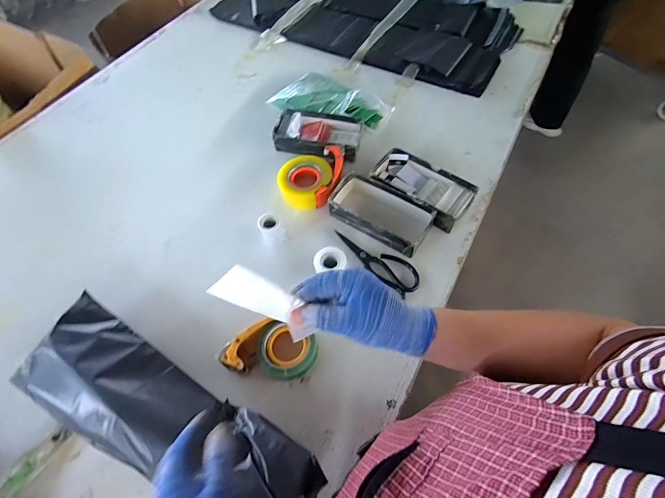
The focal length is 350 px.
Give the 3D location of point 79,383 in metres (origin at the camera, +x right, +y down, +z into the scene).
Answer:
(-0.386, 0.207, 0.554)

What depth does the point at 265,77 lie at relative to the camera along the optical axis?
1.02 m

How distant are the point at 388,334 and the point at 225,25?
3.746 ft

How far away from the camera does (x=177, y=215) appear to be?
812 mm

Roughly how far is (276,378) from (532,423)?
17.76 inches

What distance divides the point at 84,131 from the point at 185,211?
0.44 metres

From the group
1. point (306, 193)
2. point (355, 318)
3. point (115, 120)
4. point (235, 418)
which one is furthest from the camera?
point (115, 120)

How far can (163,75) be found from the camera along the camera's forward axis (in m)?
1.05

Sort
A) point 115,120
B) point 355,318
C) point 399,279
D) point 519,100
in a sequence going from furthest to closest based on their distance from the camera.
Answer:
point 115,120, point 519,100, point 399,279, point 355,318

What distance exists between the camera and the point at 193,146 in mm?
920

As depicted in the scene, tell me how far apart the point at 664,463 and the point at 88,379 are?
0.67 meters

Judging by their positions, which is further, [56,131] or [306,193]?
[56,131]

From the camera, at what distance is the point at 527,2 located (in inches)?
42.18

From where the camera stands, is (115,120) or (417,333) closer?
(417,333)

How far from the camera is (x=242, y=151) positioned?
2.882 ft

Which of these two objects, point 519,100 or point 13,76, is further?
point 13,76

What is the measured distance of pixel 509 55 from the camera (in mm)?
994

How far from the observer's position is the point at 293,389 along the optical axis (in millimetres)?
613

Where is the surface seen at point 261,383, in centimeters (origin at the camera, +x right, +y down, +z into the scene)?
(-12.3, 23.5, 61.8)

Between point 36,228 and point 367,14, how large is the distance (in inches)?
42.10

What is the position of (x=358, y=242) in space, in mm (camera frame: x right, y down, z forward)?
(58, -13, 756)

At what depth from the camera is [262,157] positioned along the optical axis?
2.813ft

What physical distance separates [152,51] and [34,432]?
100.4 cm
